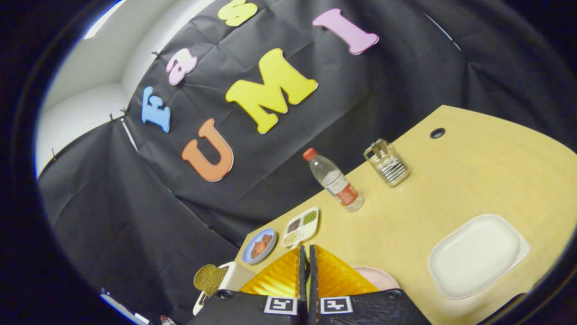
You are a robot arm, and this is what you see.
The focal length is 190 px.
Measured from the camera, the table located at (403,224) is 12.6 inches away.
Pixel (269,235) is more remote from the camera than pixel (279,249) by 4.4 inches.
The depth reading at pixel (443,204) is 10.4 inches.
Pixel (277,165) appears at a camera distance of 35.6 inches.
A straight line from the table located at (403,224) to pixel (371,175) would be 11.5 inches long.
